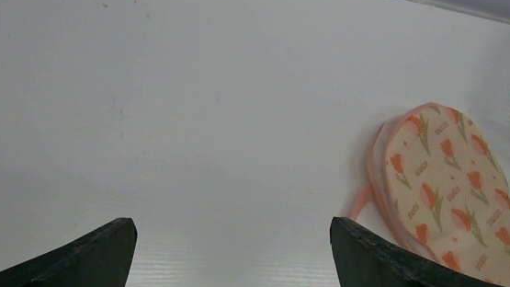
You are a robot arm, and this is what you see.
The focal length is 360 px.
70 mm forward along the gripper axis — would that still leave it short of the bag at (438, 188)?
Yes.
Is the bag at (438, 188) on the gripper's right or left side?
right
